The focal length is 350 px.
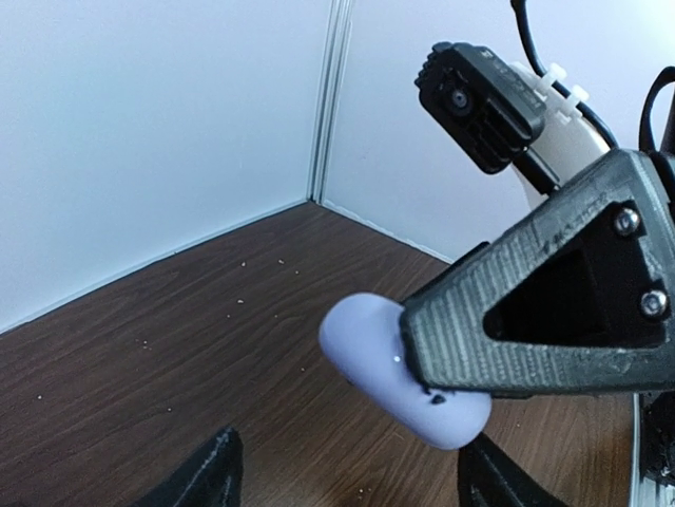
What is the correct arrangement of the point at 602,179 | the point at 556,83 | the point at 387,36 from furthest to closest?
the point at 387,36, the point at 556,83, the point at 602,179

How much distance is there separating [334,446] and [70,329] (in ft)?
1.141

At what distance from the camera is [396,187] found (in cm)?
68.8

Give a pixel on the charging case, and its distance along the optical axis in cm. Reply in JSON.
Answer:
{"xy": [406, 375], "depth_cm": 6.2}

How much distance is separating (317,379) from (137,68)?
1.494 ft

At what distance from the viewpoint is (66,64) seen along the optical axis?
0.286m

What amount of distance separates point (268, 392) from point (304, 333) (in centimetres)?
9.8

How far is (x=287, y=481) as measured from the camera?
262 millimetres

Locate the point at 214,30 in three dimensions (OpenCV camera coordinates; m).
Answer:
(-0.198, -0.351, 0.429)

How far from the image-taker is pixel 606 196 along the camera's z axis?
6.7cm

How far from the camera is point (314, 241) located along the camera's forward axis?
613 millimetres

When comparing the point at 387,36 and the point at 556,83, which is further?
the point at 387,36

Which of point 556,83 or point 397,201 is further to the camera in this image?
point 397,201

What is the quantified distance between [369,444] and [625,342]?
0.284 meters

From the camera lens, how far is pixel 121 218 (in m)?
0.440

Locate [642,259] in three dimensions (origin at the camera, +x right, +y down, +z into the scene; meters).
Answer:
(0.071, -0.001, 0.065)

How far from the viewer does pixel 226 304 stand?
1.446 feet

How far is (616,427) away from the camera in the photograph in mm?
333
